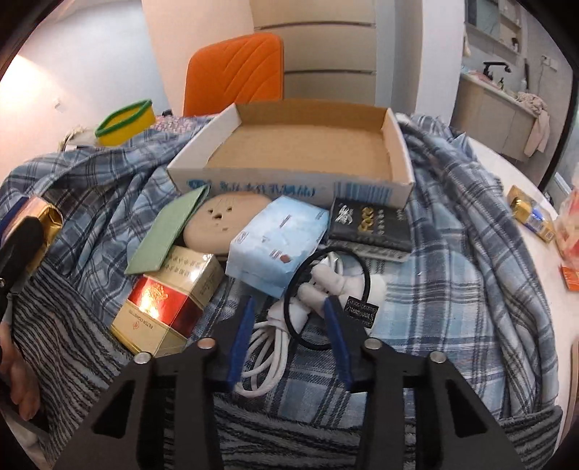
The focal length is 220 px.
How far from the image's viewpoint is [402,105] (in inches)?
40.66

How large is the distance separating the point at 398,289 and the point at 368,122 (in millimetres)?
253

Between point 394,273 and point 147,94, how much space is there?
3496 mm

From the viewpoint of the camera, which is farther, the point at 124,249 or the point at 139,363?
the point at 124,249

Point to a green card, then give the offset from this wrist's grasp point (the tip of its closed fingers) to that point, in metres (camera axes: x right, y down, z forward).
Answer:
[170,228], offset (-0.101, -0.050, 0.039)

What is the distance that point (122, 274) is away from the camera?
0.177 metres

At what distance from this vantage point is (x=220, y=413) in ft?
0.326

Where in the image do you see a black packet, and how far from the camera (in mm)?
(369, 224), 155 mm

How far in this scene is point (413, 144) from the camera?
233 mm

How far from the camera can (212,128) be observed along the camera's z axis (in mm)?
266

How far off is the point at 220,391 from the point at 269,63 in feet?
1.720

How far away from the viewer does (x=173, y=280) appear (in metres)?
0.136

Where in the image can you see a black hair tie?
(326, 289)

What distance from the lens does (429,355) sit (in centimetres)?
6.4

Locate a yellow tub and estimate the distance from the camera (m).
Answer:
(125,121), 0.296 m

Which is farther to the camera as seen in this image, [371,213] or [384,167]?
[384,167]

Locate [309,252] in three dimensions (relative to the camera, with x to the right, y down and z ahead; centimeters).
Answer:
(1.2, 0.6, 13.7)

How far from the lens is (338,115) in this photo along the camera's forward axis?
0.928 feet

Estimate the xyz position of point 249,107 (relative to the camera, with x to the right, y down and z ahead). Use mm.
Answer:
(-64, -218, 304)

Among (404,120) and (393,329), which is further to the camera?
(404,120)

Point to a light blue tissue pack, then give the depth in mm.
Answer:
(279, 242), 134 mm

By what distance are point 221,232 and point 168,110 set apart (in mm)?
3260

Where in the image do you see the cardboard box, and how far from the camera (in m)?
(300, 152), 0.259 m
